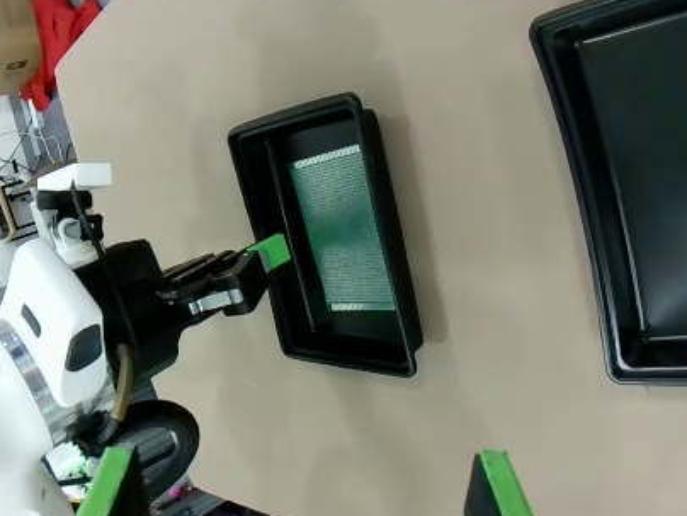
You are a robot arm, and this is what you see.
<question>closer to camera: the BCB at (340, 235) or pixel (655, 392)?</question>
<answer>The nearer one is pixel (655, 392).</answer>
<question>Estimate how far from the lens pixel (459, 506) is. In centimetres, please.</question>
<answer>Estimated at 44.5 centimetres.</answer>
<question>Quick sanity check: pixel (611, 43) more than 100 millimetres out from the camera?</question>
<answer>yes</answer>
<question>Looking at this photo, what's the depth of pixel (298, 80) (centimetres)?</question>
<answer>I'd estimate 43.1 centimetres.</answer>
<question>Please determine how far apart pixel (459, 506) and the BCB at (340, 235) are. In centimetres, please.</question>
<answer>About 23.1 centimetres apart.</answer>
